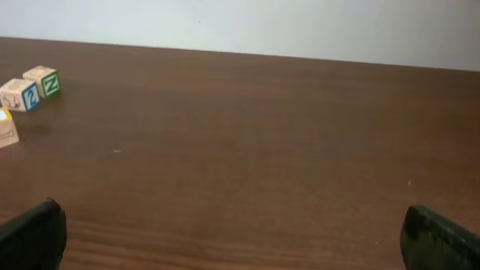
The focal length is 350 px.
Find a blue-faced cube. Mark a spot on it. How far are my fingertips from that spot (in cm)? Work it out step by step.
Where the fingertips would meet: at (231, 221), depth ≈ 9.5 cm
Blue-faced cube: at (20, 98), depth ≈ 41.9 cm
Ahead = object depth - fingertip depth = 41.9 - 9.5 = 32.4 cm
Right of the fingertips ≈ -25.4 cm
Down from the fingertips ≈ -2.7 cm
Straight-line distance = √(ahead² + right² + down²) = √(32.4² + (-25.4)² + (-2.7)²) = 41.3 cm
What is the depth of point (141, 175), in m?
0.35
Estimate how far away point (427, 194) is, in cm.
34.3
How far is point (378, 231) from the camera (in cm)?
30.2
